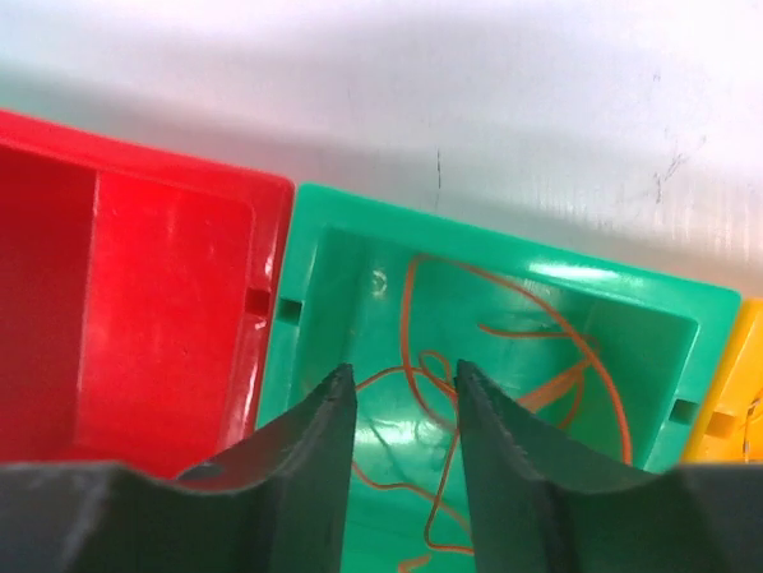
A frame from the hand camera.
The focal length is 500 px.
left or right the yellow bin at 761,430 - right
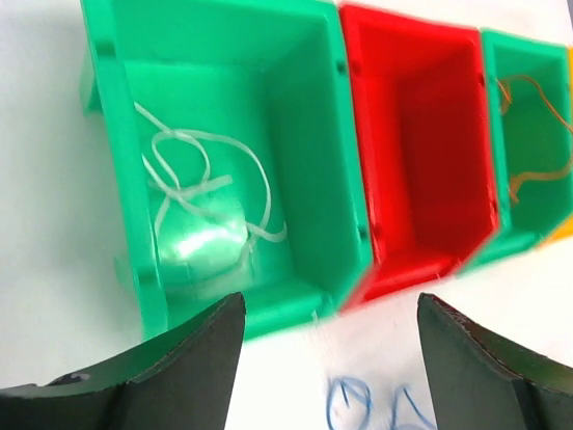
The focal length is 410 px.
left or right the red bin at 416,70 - right
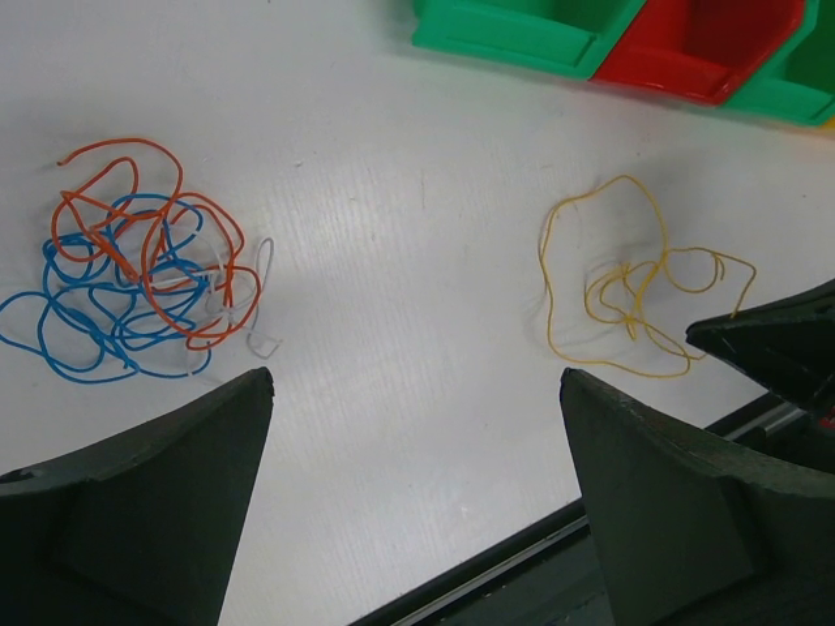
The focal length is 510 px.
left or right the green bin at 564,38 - right
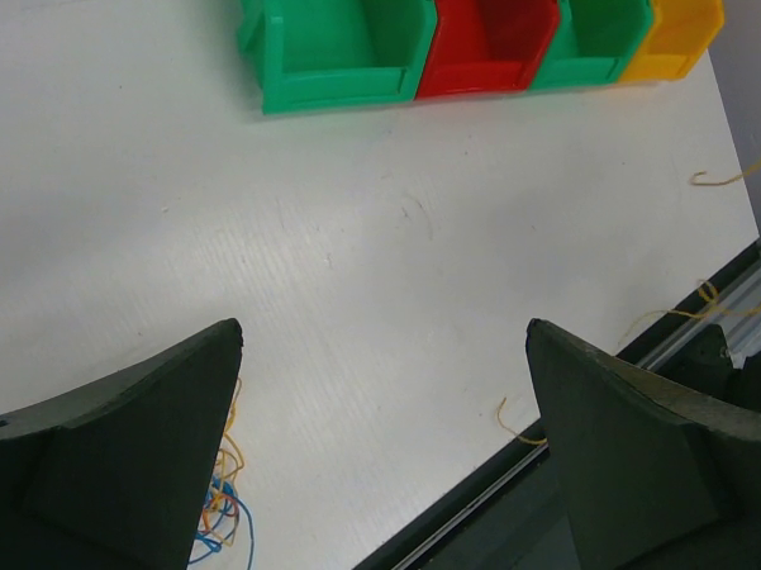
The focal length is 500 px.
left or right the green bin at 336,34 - left
